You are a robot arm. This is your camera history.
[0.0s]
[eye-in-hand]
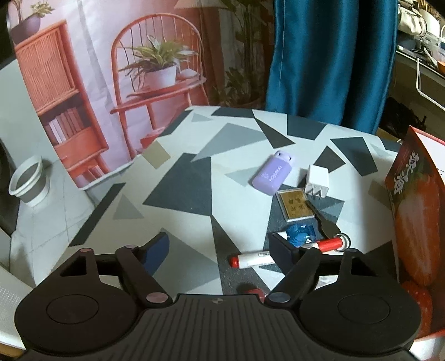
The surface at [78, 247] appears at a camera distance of 26.1 cm.
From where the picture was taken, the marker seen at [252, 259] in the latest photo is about 23.5 cm away.
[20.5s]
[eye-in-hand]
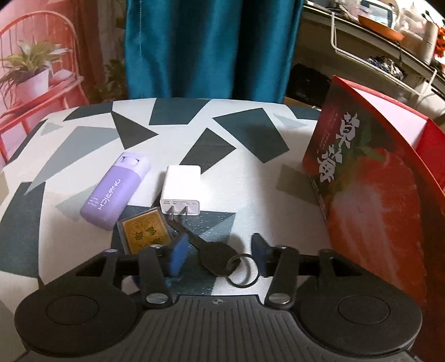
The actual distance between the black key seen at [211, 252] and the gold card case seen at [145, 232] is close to 6.4 cm.
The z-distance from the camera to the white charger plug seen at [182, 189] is 19.2 cm.
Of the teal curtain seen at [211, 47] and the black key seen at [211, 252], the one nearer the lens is the black key.
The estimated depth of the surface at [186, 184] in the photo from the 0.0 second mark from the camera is 34.3 cm.
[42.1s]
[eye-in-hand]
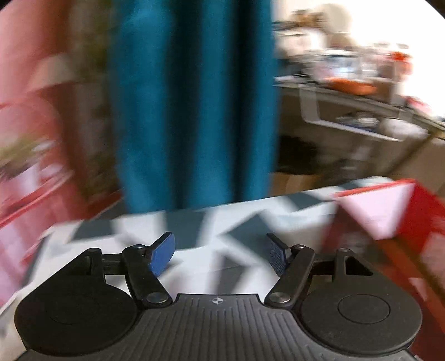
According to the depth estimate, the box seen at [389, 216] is 27.1 cm from the camera.
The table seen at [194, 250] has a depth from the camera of 32.3 cm.
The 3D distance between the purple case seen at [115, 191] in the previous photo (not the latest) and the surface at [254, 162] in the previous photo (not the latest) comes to 16.9 cm.
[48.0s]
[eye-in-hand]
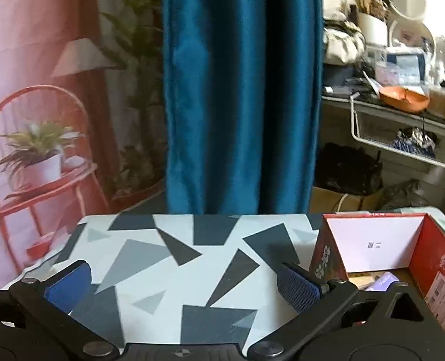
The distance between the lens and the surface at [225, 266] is 52.8 cm.
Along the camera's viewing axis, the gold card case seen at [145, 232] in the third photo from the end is 18.1 cm out.
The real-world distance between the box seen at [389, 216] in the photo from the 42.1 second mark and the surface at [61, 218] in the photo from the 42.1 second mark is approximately 102.8 cm.
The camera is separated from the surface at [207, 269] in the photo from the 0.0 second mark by 23.9 cm.
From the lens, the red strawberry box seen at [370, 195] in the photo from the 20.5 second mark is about 13.5 cm away.
